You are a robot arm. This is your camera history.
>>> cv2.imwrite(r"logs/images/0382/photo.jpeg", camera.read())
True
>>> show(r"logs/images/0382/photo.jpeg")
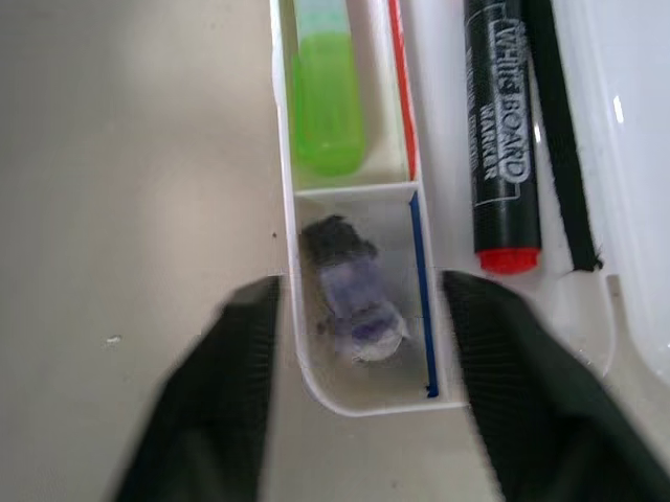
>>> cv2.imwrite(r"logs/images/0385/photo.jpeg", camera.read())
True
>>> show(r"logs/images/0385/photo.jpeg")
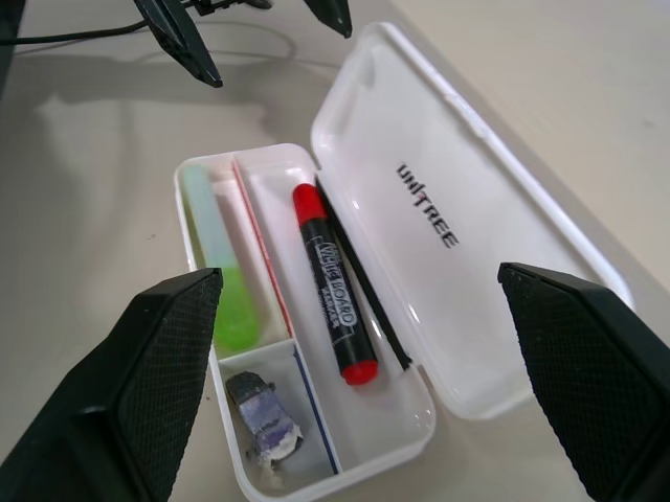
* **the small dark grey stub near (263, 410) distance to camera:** 17 cm
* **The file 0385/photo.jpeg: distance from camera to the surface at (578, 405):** 7 cm
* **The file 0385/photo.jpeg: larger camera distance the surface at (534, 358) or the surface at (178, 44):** The surface at (178, 44)
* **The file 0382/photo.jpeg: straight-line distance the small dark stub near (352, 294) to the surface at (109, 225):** 8 cm
